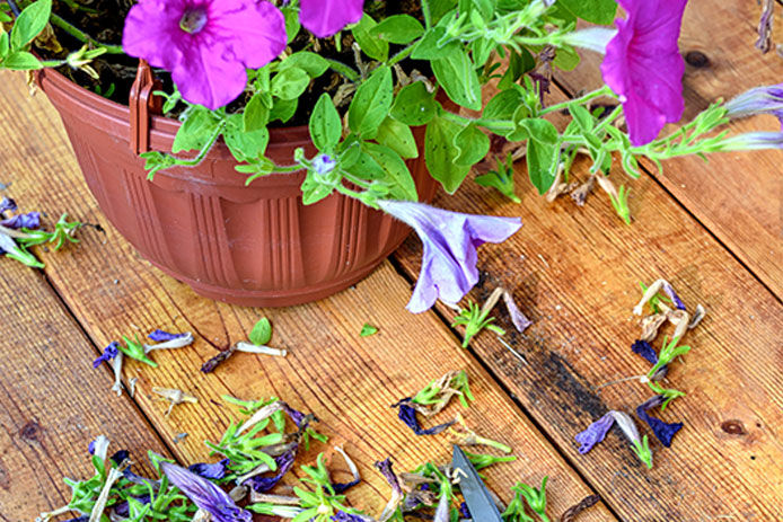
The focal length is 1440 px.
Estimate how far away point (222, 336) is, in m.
1.000
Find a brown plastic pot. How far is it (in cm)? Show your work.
Pixel: (223, 206)
Edges: (37, 78), (372, 267)
Apparent span = sqrt((372 - 37)**2 + (267 - 78)**2) = 385 px
True span ~ 24.3 cm
Distance = focal length * true span / apparent span = 1440 * 24.3 / 385 = 90.9 cm
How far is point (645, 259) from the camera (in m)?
1.048
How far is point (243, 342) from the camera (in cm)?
99.4
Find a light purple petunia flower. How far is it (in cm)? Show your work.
Pixel: (447, 248)
Edges: (419, 312), (463, 214)
Apparent span = sqrt((463 - 419)**2 + (312 - 214)**2) = 107 px
True span ~ 5.9 cm
Distance = focal length * true span / apparent span = 1440 * 5.9 / 107 = 79.4 cm
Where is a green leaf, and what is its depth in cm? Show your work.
Pixel: (443, 153)
Edges: (436, 116), (451, 193)
Apparent span = sqrt((451 - 436)**2 + (193 - 116)**2) = 78 px
True span ~ 4.7 cm
Distance = focal length * true span / apparent span = 1440 * 4.7 / 78 = 86.8 cm
